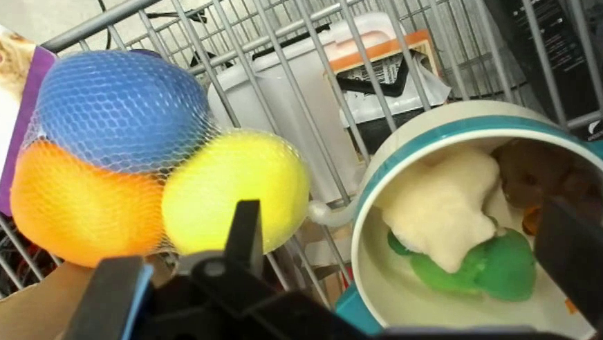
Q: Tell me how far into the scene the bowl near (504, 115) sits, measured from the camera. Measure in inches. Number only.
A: 8.7
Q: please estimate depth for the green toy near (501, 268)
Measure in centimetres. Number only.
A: 25.3
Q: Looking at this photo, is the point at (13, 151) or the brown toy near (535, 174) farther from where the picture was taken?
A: point at (13, 151)
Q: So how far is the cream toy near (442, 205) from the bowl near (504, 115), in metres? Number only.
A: 0.052
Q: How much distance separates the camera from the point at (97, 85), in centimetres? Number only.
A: 23.4
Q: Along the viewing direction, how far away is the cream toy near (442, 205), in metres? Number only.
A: 0.247
